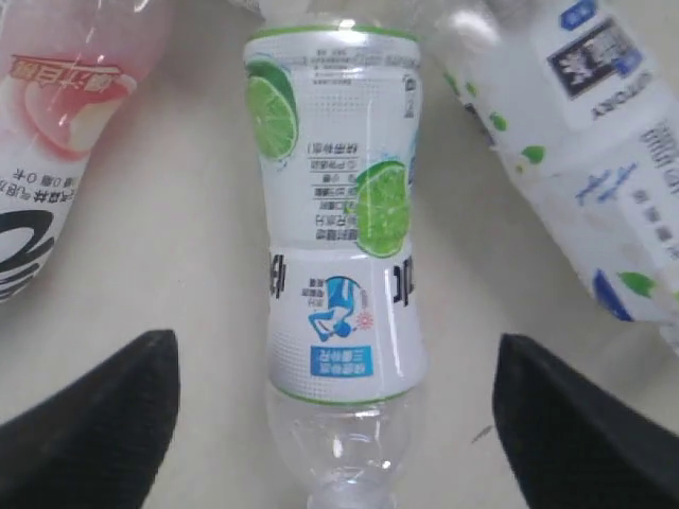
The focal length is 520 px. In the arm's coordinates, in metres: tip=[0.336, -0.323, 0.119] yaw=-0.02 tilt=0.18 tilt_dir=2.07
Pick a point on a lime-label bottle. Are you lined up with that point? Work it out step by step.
Lime-label bottle: at (340, 266)
Where the gripper would land: (359, 279)
Gap right in the picture ≈ -0.007 m
Gap up in the picture ≈ 0.004 m
Picture right, in the arm's axes = (cos(yaw), sin(yaw)) = (cos(-0.02), sin(-0.02)) = (1.000, -0.020)
Picture up, in the arm's axes = (-sin(yaw), cos(yaw)) = (0.020, 1.000)
Move = gap right * picture right + gap up * picture up = -0.007 * (1.000, -0.020) + 0.004 * (0.020, 1.000) = (-0.007, 0.004) m
New position = tip + move = (0.336, -0.323) + (-0.007, 0.004) = (0.329, -0.319) m
Distance to move = sqrt((-0.007)^2 + 0.004^2) = 0.008 m
Lined up (within 0.02 m)? 0.008 < 0.02, so yes
